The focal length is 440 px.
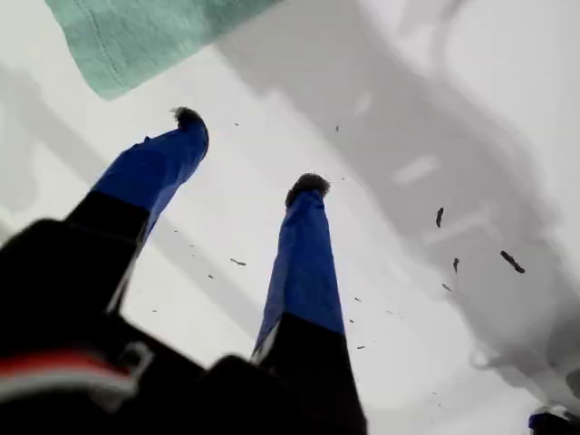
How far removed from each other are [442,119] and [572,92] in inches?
1.82

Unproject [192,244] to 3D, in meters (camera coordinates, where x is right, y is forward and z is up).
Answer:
(-0.063, 0.298, -0.018)

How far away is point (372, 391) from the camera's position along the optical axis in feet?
1.065

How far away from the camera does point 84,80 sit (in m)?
0.246

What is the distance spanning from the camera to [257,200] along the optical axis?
0.256 meters

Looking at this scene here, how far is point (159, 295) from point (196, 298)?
3.5 cm

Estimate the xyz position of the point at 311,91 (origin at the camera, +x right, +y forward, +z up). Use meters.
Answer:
(0.011, 0.206, 0.059)

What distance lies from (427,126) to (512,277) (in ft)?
0.297

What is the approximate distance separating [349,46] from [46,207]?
9.96 inches

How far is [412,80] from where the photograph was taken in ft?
0.609

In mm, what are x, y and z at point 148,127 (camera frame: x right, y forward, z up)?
(-78, 251, 51)

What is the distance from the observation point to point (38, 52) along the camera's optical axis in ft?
0.804

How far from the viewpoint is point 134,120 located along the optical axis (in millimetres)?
251

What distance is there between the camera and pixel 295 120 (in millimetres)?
217

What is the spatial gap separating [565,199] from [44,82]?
27.3 centimetres

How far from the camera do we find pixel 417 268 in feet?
0.792

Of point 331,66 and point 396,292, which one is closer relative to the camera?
point 331,66

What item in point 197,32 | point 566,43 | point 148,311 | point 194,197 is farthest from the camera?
point 148,311

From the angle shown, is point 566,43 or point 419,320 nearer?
point 566,43

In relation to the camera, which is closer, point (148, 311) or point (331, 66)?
point (331, 66)

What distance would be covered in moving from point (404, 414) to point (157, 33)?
0.297 meters

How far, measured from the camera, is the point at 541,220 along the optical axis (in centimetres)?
19.9

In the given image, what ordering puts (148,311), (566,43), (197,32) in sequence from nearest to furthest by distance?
1. (566,43)
2. (197,32)
3. (148,311)
